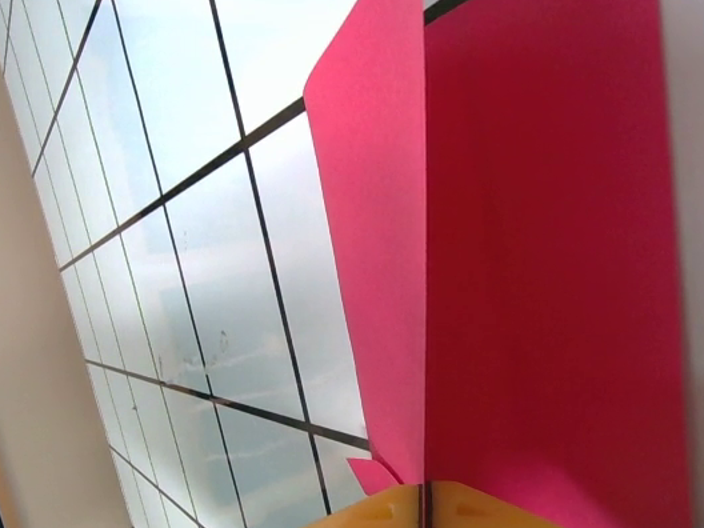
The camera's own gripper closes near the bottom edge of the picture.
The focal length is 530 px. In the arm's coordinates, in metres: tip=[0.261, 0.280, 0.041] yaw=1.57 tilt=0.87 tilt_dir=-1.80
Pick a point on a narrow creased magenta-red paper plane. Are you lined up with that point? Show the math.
Narrow creased magenta-red paper plane: pixel (492, 147)
Where the gripper would land if lowered vertically: (521, 458)
Error right in the image ≈ -0.009 m
Error up in the image ≈ 0.062 m
Image right, in the arm's axes = (cos(yaw), sin(yaw)) = (cos(1.57), sin(1.57)) = (0.001, 1.000)
Image up, in the arm's axes = (-sin(yaw), cos(yaw)) = (-1.000, 0.001)
Move = error right × image right + error up × image up = -0.009 × (0.001, 1.000) + 0.062 × (-1.000, 0.001) = (-0.062, -0.009) m
New position = tip + move = (0.261, 0.280) + (-0.062, -0.009) = (0.199, 0.271) m
Distance to move = √((-0.062)² + (-0.009)²) = 0.063 m
Lined up (within 0.02 m)? 0.063 ≥ 0.02, so no
